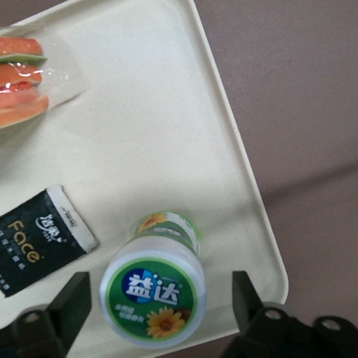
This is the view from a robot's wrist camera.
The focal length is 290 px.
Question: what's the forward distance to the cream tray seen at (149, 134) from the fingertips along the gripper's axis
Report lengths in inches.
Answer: 2.7 inches.

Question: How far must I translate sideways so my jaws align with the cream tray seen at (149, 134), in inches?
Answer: 0.6 inches left.

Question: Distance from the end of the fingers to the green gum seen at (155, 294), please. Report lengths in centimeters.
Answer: 1.7 centimeters.

